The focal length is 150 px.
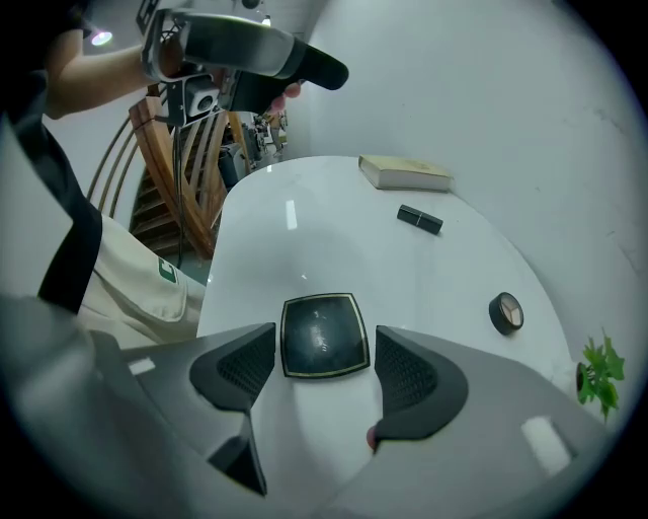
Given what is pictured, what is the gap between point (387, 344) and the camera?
71 mm

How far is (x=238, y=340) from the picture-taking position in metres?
0.062

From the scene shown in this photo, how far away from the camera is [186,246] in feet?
3.699

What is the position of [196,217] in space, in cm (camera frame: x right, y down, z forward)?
(-95.0, -27.0, 93.6)

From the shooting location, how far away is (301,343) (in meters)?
0.107

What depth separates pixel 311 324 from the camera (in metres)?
0.116

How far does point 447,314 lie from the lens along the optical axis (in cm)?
13.1

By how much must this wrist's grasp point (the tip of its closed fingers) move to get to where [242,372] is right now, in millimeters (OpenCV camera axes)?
(-31, 2, -51)

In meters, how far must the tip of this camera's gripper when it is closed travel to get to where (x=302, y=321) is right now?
0.016

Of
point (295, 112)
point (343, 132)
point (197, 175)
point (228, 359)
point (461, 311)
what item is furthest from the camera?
point (295, 112)

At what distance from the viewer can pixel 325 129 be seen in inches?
50.12

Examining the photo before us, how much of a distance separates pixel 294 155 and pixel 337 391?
3.659m

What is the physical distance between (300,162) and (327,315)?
541 mm

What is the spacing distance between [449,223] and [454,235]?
0.037m

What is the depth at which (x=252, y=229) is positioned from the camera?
238mm

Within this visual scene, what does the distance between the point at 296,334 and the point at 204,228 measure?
51.92 inches

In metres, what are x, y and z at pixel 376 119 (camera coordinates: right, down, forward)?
(0.243, -0.630, 0.562)

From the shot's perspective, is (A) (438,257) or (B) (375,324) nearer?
(B) (375,324)

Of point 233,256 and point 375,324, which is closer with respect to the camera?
point 375,324

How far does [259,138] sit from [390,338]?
185.24 inches

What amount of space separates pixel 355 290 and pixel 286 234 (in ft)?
0.429

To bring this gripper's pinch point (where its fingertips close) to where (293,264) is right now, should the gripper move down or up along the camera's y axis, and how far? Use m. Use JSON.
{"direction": "up", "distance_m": 0.040}

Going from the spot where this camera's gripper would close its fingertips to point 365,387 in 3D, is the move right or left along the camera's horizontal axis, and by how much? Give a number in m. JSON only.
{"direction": "right", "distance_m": 0.039}

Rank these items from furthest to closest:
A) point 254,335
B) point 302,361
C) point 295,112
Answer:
1. point 295,112
2. point 302,361
3. point 254,335

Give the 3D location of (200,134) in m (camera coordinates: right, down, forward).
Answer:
(-1.211, -1.172, 1.027)

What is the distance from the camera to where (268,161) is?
10.928 ft

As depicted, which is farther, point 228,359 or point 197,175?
point 197,175
